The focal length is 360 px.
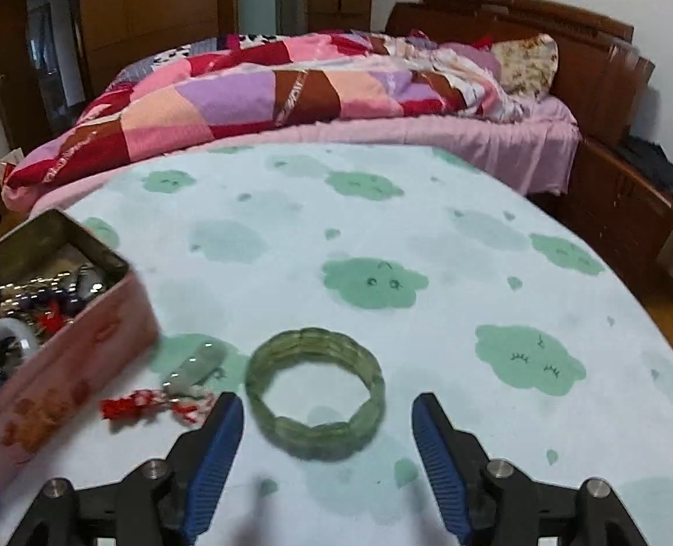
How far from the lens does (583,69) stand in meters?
1.075

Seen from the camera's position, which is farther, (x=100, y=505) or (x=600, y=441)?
(x=600, y=441)

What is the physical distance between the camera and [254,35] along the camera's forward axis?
1.778 meters

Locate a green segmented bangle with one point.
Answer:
(315, 401)

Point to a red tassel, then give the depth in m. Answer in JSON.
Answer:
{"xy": [130, 407], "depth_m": 0.142}

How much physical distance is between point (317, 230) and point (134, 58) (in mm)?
3202

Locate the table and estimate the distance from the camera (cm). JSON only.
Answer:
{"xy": [393, 274], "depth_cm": 22.5}

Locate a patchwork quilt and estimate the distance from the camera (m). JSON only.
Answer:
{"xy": [306, 88], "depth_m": 0.857}

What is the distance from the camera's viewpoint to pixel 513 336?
18.7 centimetres

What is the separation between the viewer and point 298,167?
33.1cm

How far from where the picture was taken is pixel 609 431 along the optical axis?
5.30 inches

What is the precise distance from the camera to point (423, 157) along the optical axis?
35.2 centimetres

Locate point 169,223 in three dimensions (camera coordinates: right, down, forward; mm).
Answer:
(-135, -43, 267)

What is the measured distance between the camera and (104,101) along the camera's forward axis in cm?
102.5

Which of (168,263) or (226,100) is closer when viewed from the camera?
(168,263)

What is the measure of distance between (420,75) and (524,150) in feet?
1.443

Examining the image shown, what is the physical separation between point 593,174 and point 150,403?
1.554 meters

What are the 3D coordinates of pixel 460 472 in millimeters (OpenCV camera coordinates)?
(30, 46, 71)

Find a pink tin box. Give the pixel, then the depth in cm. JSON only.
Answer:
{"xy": [45, 378], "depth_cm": 12.0}

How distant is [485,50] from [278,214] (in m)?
1.731

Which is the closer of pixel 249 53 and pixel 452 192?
pixel 452 192

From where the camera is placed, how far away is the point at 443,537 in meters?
0.109
